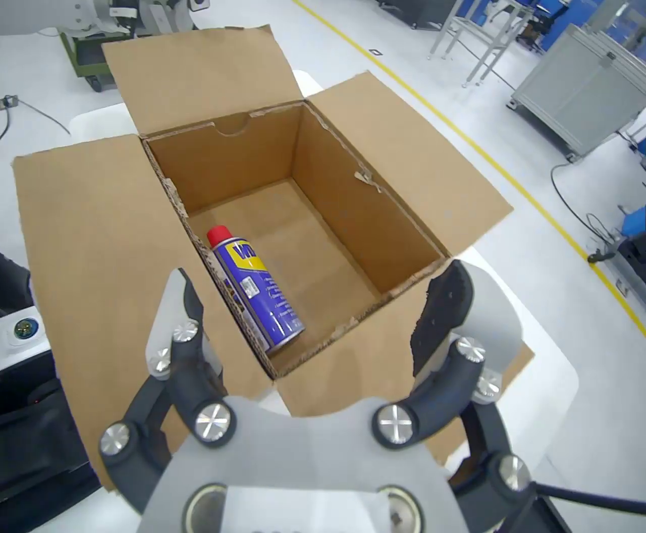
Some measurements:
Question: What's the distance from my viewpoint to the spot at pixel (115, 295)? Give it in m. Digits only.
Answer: 0.183

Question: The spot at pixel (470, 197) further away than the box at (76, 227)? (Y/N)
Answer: Y

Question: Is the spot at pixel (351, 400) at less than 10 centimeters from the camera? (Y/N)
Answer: N

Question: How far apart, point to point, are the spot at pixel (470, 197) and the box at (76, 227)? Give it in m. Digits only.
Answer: 0.419

